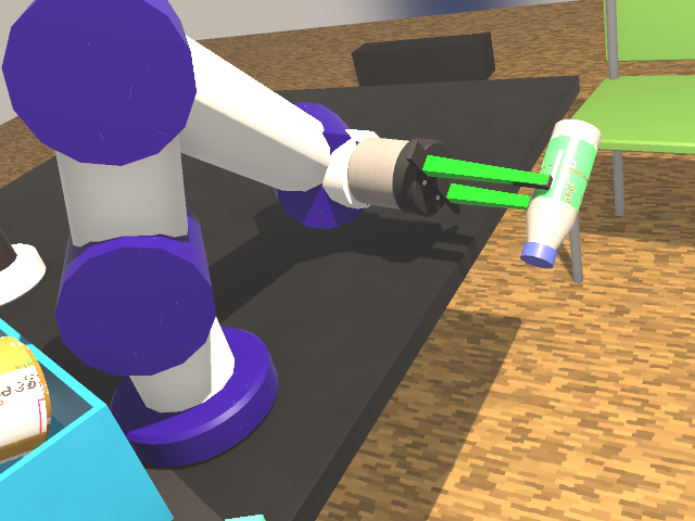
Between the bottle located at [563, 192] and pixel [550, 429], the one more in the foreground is the bottle located at [563, 192].
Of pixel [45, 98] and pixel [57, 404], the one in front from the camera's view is pixel [45, 98].
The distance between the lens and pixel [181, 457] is 56.1cm.
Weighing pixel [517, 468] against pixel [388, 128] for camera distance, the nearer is pixel [388, 128].
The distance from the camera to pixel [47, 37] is 40.6cm.
